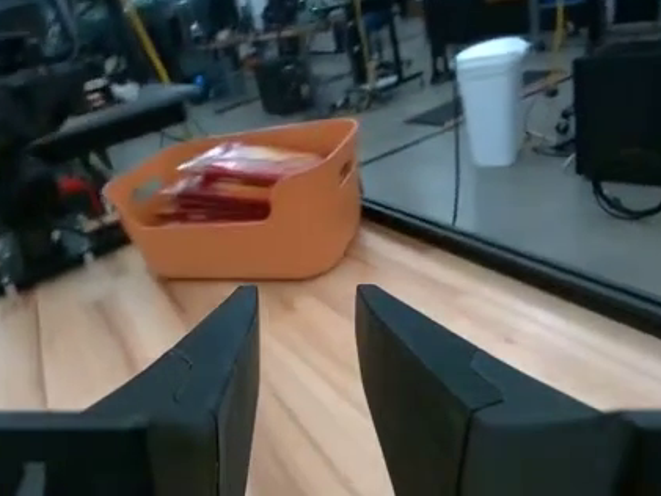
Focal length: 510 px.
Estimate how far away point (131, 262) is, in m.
0.676
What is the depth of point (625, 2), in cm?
389.0
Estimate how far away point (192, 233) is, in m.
0.528
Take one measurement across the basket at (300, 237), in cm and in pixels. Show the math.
Actual span ≈ 26.2 cm
Edges: (123, 226), (360, 192)
Span in the image = √((360 − 123)² + (226 − 192)²) = 239 px
